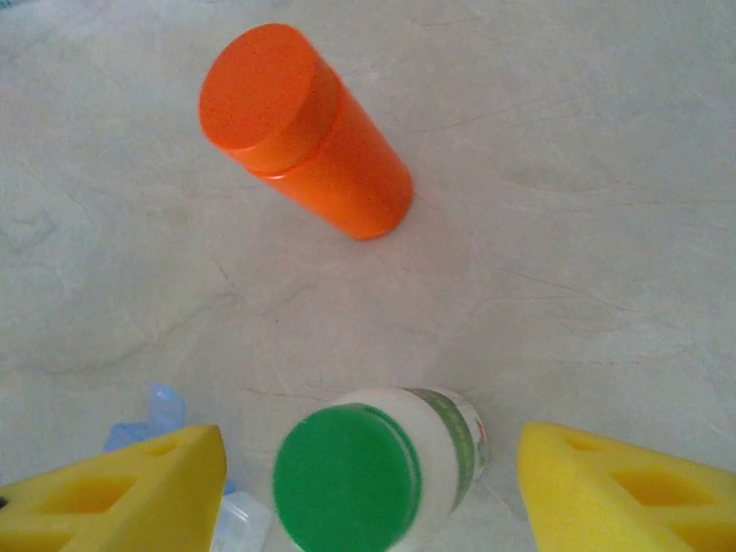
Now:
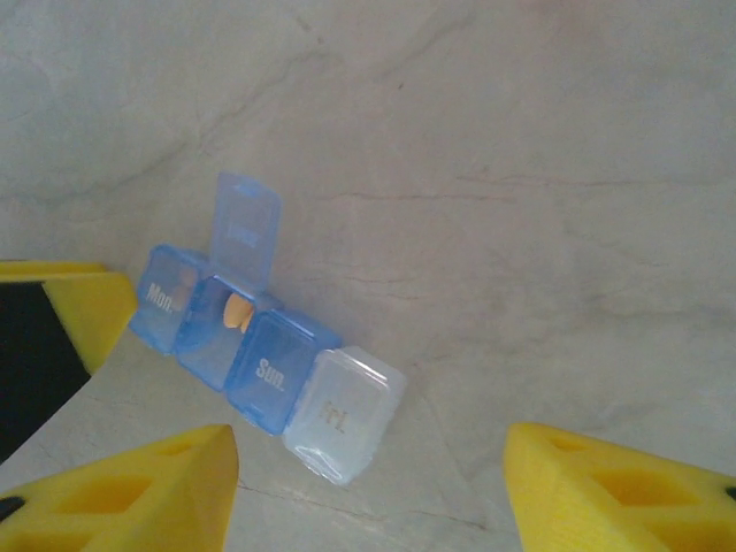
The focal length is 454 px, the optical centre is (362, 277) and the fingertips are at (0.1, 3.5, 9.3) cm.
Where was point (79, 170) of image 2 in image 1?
[76, 353]
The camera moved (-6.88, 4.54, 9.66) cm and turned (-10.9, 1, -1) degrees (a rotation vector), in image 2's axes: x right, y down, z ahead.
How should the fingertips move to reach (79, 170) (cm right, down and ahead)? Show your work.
In image 1: (76, 353)
Lens distortion: small
With the camera's turn undone = (76, 353) rotated by (10.9, -1, 1) degrees = (68, 261)
Parallax in y = 261 − 170 = 91 px
Pixels from centre = 261 − 277 = -16 px
Depth = (focal length × move down − pixels from centre × move ahead) ÷ parallax = (454 × 4.54 − (-16) × 9.66) ÷ 91 = (2061.16 − (-154.56)) ÷ 91 = 2215.72 ÷ 91 = 24.3 cm
Right of the camera ≈ -15.3 cm
Down from the camera ≈ -5.8 cm
Offset = (right, down, depth) − fingertips = (-15.3, -5.8, 24.3) − (0.1, 3.5, 9.3) = (-15.4, -9.3, 15.0) cm
Between the fingers? no
